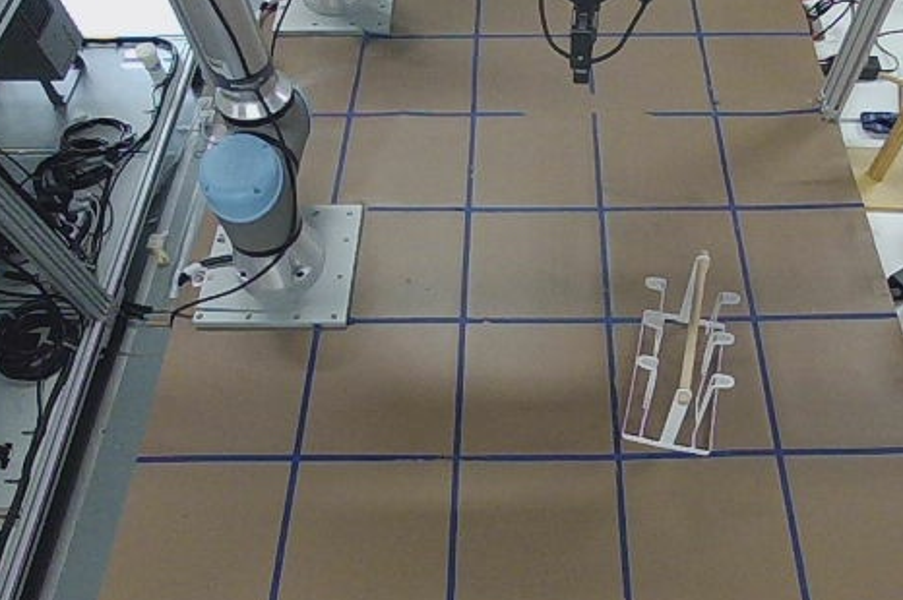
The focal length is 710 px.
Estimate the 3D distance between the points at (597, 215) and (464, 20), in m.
0.616
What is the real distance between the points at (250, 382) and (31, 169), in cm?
167.8
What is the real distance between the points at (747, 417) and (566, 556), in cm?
35.1
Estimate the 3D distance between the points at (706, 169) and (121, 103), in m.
2.079
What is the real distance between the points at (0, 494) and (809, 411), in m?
1.833
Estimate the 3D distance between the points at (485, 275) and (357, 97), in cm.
52.1
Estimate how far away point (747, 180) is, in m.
1.331
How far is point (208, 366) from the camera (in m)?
1.140
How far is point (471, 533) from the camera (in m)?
1.005
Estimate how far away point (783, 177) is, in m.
1.334
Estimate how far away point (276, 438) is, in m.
1.080
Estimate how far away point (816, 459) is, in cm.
105.5
